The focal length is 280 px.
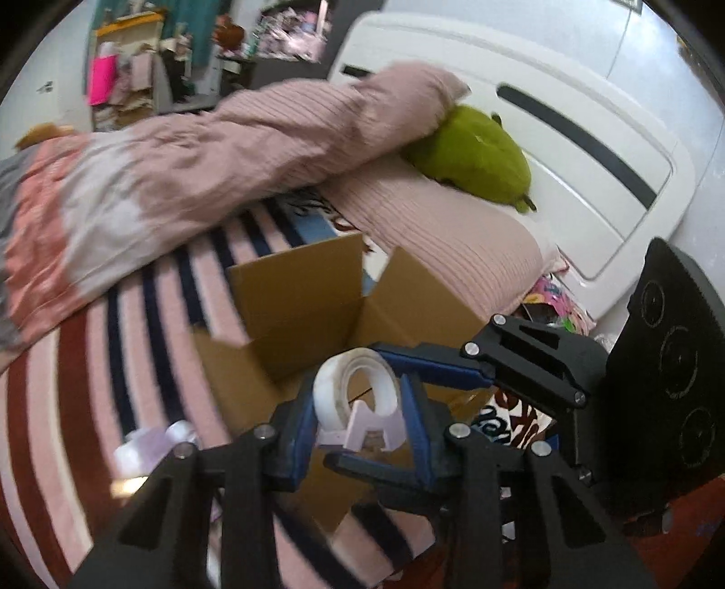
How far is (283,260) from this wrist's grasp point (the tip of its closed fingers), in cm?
12.7

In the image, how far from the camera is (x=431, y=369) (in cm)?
11.5

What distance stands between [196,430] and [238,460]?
260 millimetres

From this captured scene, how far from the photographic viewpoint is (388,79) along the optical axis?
1.422 feet

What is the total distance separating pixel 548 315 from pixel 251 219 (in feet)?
2.038

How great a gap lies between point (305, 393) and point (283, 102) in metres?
0.511

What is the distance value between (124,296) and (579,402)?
52.5 centimetres

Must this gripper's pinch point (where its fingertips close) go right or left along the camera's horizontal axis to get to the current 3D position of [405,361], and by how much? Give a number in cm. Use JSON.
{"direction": "right", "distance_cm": 1.9}

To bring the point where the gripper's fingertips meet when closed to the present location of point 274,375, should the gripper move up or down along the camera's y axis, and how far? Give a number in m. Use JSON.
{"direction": "down", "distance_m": 0.042}

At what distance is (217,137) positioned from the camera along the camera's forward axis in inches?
14.27

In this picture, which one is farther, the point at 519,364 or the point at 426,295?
the point at 426,295

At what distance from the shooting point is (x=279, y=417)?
0.290 feet

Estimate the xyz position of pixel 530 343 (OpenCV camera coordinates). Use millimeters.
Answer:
(81, 18, 116)

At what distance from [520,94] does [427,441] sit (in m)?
0.891

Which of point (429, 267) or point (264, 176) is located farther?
point (429, 267)

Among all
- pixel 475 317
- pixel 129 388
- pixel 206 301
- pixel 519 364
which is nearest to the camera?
pixel 519 364

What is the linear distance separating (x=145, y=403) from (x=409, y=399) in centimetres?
32.6

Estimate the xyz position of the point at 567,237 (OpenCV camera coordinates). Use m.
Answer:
(0.541, -0.182, 0.567)

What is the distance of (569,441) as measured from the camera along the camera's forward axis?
0.087 metres

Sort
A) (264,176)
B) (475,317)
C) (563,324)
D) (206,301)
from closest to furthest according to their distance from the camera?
(475,317) < (206,301) < (264,176) < (563,324)

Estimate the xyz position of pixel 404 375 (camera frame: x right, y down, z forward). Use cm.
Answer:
(1.7, 2.8, 10.8)

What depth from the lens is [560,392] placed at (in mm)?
95

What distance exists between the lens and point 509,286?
1.442ft

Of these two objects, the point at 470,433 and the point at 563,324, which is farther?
the point at 563,324

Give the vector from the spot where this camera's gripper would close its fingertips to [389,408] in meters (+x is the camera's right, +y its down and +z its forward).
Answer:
(0.012, 0.007, -0.021)

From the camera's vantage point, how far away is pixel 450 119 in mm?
535

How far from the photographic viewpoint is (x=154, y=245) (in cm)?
33.3
